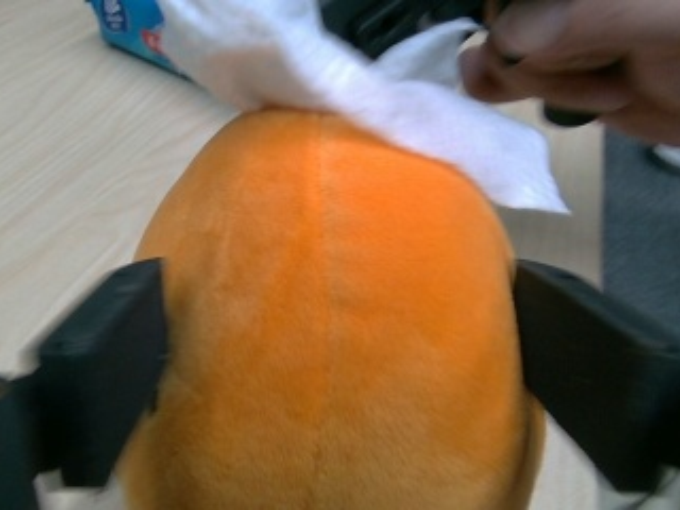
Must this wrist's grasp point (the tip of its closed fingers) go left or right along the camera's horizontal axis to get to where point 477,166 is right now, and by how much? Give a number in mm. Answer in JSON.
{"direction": "right", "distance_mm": 35}

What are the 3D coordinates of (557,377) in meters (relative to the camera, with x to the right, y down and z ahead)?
(0.038, 0.021, 0.084)

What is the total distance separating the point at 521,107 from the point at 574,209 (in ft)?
0.343

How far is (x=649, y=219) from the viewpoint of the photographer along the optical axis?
1.188 metres

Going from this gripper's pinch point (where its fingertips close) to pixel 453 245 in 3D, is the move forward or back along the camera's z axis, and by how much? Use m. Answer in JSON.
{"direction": "back", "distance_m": 0.026}

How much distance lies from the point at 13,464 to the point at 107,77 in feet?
1.122

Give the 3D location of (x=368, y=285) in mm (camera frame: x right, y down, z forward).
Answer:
(5, 5, 80)

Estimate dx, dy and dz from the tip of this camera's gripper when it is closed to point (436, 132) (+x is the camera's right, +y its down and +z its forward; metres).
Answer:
(0.024, -0.036, 0.003)

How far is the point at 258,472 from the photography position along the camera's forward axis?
0.238 feet

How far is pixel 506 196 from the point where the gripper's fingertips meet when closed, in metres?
0.049

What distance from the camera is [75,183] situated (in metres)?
0.245

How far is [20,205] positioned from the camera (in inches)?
9.08

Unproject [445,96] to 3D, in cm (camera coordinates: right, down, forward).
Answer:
(2.6, -4.0, 11.9)

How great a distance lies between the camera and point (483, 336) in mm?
85

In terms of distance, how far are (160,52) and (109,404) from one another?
12.45 inches

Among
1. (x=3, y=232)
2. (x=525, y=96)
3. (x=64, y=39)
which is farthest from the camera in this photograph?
(x=64, y=39)

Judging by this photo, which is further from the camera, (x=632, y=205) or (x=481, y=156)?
(x=632, y=205)

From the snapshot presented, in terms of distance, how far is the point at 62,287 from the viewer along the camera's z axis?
0.655ft

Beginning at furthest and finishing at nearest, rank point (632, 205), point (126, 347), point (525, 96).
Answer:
point (632, 205), point (525, 96), point (126, 347)

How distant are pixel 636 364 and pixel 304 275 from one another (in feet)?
0.164

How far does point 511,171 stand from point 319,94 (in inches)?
2.07

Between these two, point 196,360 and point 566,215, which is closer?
point 196,360

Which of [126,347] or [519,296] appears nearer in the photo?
[126,347]

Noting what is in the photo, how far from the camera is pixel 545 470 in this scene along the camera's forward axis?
170 mm

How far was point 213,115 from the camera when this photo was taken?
0.300 m

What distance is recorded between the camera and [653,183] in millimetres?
1282

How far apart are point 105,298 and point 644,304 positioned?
1.158 metres
